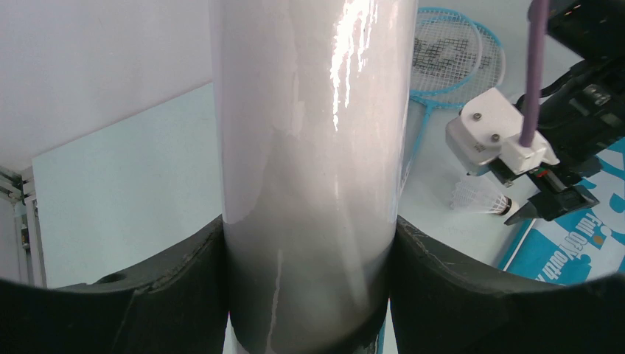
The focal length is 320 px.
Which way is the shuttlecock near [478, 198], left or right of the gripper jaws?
Right
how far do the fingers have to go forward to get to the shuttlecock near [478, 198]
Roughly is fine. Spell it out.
Eighteen centimetres
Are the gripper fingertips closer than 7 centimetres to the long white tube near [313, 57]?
No
